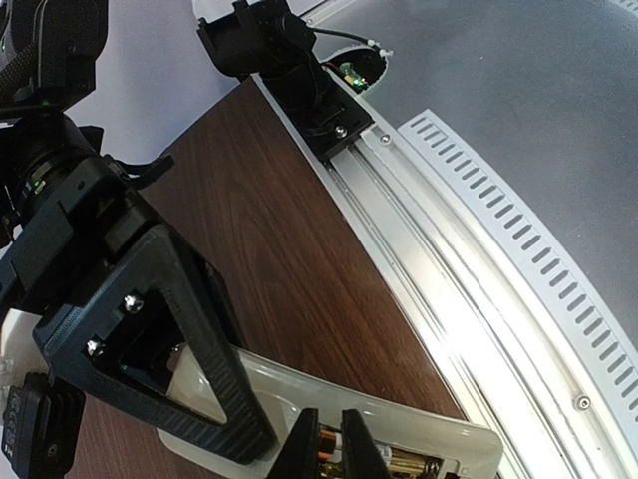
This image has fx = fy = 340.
Question: Does point <313, 64> lie farther from the camera than point <399, 298>?
A. No B. Yes
Answer: B

Question: Need depth of point <294, 180> from the camera.
A. 339 mm B. 225 mm
Answer: A

Question: So how far away from us is point <469, 356> in this picture?
A. 214 mm B. 453 mm
Answer: A

Question: At what distance from the camera does point <357, 45> appear?
A. 890 mm B. 582 mm C. 380 mm D. 1360 mm
Answer: C

